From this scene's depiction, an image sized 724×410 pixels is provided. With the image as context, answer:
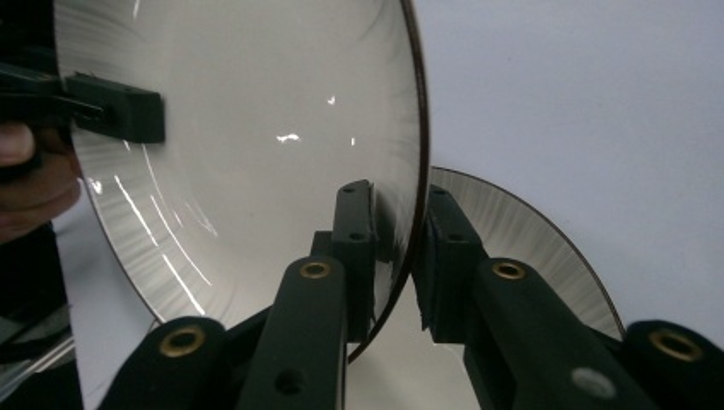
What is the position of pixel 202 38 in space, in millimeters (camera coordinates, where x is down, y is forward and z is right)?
(-72, 160, -69)

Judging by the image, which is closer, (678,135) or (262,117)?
(262,117)

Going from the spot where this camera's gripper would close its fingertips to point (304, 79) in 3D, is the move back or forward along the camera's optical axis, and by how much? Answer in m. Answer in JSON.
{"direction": "forward", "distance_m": 0.019}

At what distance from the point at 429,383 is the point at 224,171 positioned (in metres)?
0.13

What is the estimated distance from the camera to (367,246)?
7.5 cm

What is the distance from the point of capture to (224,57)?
15.8cm

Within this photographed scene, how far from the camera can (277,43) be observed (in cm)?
13.6

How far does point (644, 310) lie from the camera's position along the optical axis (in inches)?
5.87

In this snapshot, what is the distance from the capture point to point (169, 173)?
18.4 centimetres

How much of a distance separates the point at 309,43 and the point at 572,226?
151mm

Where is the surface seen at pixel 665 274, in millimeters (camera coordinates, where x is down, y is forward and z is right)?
(29, 156, 128)

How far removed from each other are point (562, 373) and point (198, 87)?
6.83 inches

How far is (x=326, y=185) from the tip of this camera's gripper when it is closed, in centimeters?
3.5

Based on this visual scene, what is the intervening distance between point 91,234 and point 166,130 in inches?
6.26

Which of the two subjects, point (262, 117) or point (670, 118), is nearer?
point (262, 117)

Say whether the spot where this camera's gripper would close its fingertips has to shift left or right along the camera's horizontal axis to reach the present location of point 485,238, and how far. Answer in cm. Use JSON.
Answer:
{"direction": "right", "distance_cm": 4.6}

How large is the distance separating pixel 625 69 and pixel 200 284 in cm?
29.8

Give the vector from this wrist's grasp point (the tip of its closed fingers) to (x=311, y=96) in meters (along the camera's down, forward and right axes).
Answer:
(-0.045, 0.020, -0.027)

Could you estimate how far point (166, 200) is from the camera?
0.19 metres

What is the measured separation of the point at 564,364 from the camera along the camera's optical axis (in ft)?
0.15

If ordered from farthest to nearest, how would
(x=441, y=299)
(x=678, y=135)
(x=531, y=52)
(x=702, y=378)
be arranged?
(x=531, y=52), (x=678, y=135), (x=441, y=299), (x=702, y=378)

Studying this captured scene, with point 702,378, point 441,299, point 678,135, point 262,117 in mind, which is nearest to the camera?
point 702,378

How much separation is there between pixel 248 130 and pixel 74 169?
0.14 metres

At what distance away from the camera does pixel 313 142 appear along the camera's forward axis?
0.452 feet

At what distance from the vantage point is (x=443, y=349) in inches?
6.07

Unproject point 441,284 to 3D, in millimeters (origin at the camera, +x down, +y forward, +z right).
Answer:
(16, 75, 16)

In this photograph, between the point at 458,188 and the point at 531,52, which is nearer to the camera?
the point at 458,188
